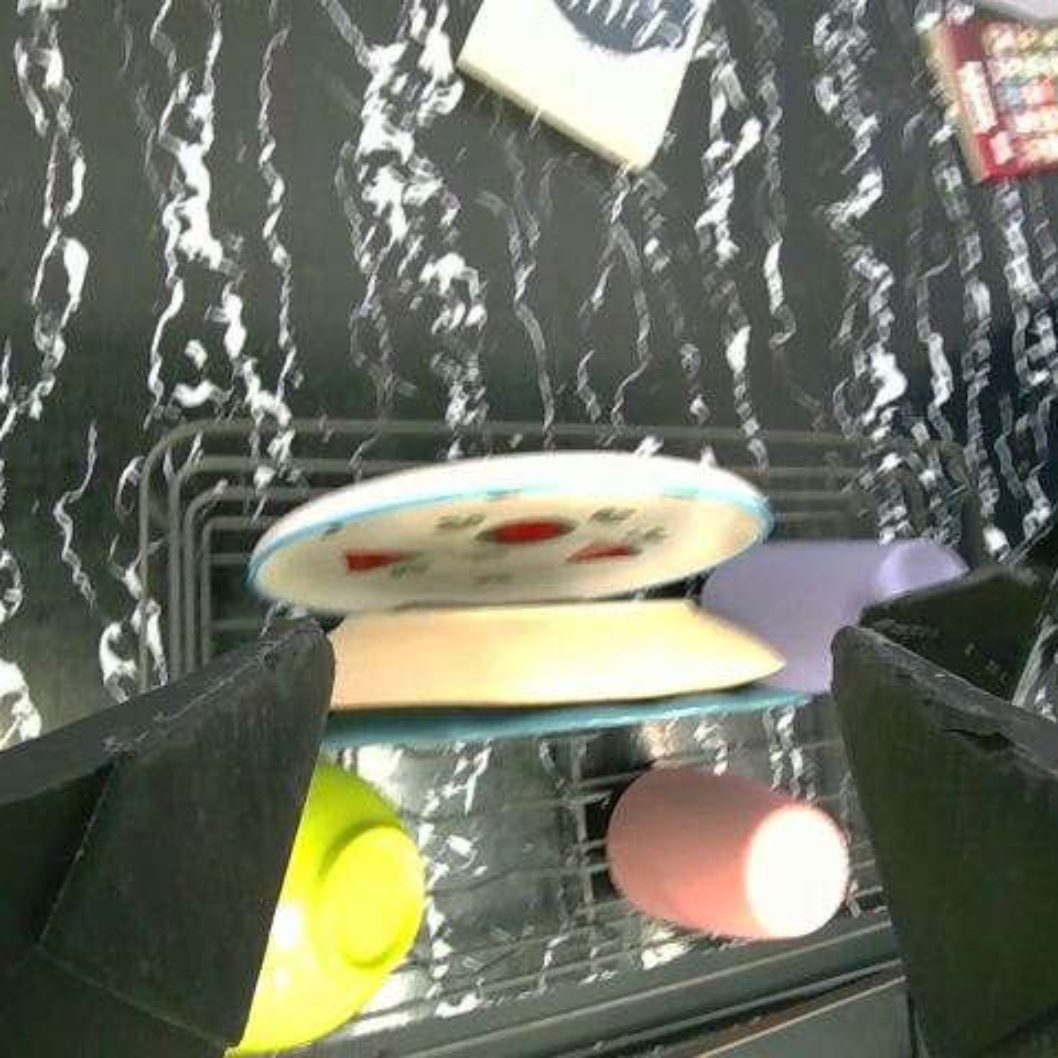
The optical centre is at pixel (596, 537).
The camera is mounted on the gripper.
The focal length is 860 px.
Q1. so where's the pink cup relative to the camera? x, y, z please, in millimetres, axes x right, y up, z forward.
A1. (49, -134, 361)

